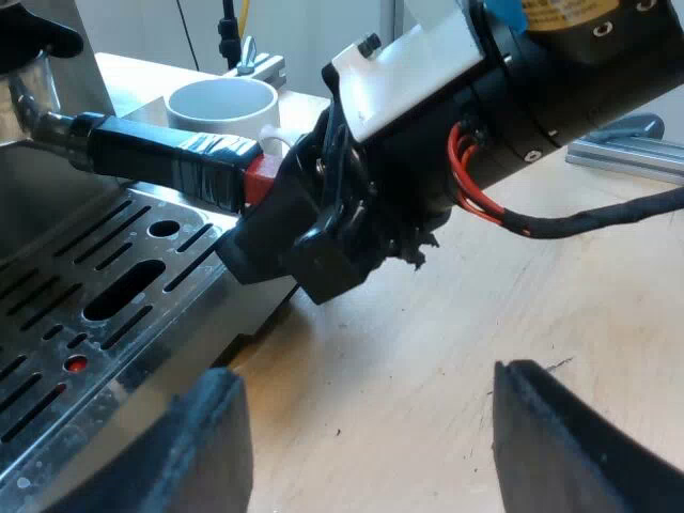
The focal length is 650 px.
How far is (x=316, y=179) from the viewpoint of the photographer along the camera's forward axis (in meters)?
0.255

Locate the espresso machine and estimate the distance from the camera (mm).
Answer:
[39, 100], 305 mm

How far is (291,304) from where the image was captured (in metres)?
0.433

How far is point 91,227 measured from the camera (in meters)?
0.404

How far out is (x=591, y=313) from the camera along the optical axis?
424mm

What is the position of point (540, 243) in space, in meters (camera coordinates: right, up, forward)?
(0.142, 0.022, 0.488)

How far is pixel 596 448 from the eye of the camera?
0.278 ft

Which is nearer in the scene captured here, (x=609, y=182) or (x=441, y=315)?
(x=441, y=315)

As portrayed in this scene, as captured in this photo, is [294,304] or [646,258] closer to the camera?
[294,304]

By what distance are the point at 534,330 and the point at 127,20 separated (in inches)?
57.04

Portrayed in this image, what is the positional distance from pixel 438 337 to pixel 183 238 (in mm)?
168

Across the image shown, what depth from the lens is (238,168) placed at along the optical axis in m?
0.263

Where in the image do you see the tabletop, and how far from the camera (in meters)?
(449, 320), 0.419 meters

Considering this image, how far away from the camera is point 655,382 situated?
37.5 cm

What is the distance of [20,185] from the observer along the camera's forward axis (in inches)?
14.74

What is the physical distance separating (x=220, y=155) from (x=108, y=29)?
56.42 inches

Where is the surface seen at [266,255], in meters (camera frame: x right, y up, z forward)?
(-0.037, 0.007, 0.285)

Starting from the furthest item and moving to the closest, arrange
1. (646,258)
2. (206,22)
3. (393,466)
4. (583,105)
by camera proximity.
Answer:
(206,22), (646,258), (393,466), (583,105)

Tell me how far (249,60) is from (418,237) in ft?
1.596
